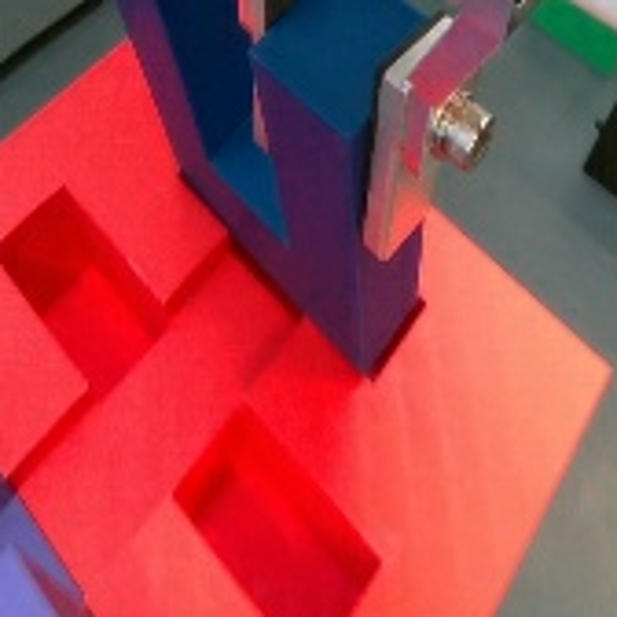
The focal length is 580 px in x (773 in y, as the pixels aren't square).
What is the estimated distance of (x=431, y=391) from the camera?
0.672ft

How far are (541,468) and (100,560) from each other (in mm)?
148

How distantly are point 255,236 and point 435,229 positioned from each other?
0.246 feet

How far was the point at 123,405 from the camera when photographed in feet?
0.679

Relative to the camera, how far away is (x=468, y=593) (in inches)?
7.06

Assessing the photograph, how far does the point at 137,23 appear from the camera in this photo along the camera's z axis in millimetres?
175

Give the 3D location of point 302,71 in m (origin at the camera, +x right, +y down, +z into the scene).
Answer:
(-0.001, -0.039, 0.124)

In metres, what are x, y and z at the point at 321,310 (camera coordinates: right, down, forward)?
(0.004, 0.000, 0.195)

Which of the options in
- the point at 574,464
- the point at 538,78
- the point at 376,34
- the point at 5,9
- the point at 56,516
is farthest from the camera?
the point at 538,78

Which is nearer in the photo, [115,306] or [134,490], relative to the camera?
[134,490]

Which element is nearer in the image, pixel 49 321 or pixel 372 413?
pixel 372 413

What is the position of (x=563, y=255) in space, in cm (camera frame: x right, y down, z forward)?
(13.2, -2.1, 29.6)

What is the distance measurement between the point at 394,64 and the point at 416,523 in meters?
0.116

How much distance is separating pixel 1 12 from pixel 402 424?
0.283m

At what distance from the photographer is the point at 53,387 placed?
19.8 cm

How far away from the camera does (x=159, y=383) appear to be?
211mm

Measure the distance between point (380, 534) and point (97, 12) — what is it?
295 mm

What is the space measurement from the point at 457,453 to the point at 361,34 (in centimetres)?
11.4

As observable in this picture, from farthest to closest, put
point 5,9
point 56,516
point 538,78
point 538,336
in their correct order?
1. point 538,78
2. point 5,9
3. point 538,336
4. point 56,516

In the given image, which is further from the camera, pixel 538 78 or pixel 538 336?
pixel 538 78

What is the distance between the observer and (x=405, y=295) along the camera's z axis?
0.197m

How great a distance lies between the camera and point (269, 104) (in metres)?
0.134

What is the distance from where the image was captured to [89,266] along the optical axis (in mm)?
264
